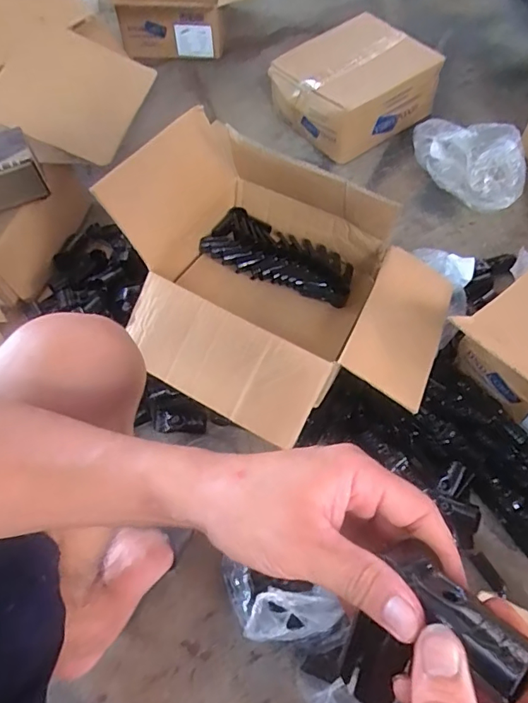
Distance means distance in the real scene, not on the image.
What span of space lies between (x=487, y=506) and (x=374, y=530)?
0.537m

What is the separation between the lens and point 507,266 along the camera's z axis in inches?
36.93

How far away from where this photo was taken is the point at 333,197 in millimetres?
767

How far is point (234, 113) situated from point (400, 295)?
837 millimetres

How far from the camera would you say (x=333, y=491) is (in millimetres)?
254

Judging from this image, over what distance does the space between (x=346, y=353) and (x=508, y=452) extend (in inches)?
11.33

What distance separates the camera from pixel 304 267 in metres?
0.838

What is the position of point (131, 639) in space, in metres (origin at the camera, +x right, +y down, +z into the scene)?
(-0.176, 0.384, 0.654)

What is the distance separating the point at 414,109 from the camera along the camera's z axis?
3.817ft

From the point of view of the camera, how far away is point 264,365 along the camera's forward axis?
0.665 m

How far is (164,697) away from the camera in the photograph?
626 millimetres

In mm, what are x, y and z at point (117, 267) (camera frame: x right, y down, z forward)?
(-275, -159, 893)

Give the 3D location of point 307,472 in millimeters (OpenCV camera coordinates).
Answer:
(24, 65, 259)

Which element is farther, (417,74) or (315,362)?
(417,74)

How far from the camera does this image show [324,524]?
24.8cm

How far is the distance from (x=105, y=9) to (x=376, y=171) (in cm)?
93.2

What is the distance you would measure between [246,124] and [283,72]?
200 mm

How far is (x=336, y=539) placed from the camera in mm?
246

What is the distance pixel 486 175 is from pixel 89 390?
0.959 metres

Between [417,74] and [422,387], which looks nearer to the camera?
[422,387]

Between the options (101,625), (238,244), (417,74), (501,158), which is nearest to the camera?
(101,625)

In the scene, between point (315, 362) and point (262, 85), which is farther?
point (262, 85)

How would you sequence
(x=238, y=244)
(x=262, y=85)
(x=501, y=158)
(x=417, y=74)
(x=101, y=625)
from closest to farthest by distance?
(x=101, y=625)
(x=238, y=244)
(x=501, y=158)
(x=417, y=74)
(x=262, y=85)
